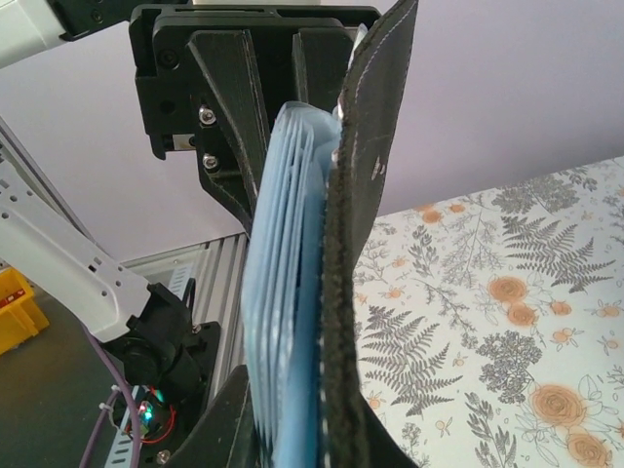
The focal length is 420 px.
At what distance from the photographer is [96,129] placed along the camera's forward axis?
2.078 feet

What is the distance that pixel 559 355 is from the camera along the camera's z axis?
427mm

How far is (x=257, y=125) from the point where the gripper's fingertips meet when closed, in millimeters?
78

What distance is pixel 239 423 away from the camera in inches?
2.56

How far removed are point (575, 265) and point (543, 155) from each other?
23.8cm

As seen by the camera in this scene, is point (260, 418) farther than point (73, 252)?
No

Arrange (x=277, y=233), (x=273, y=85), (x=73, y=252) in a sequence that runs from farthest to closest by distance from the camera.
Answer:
1. (x=73, y=252)
2. (x=273, y=85)
3. (x=277, y=233)

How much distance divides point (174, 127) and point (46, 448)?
54.1 centimetres

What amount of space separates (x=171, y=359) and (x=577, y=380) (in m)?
0.401

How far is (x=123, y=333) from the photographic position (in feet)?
1.336

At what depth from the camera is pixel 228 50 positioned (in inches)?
5.40

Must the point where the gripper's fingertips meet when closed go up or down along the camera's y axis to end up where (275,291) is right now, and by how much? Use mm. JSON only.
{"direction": "up", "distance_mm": 27}

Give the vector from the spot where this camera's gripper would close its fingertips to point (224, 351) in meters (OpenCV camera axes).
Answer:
(-0.113, 0.123, 0.458)

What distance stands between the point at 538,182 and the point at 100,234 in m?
0.744

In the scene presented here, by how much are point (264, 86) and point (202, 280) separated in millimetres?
576

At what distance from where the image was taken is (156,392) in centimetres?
47.3

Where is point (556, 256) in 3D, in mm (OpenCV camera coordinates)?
(295, 28, 524)

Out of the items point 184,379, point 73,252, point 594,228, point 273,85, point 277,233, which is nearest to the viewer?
point 277,233

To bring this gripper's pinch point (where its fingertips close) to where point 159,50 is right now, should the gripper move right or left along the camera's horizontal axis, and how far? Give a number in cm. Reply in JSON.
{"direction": "left", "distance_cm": 5.1}

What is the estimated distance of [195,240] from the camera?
2.533 feet

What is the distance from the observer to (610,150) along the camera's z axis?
0.673m

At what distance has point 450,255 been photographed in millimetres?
574

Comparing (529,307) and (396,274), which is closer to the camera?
(529,307)

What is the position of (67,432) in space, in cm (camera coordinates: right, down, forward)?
(-31.7, 25.7, 51.6)

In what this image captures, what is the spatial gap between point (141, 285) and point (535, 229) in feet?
1.630

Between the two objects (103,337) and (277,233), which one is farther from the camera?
(103,337)

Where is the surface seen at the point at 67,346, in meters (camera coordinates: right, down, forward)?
(-0.397, 0.183, 0.649)
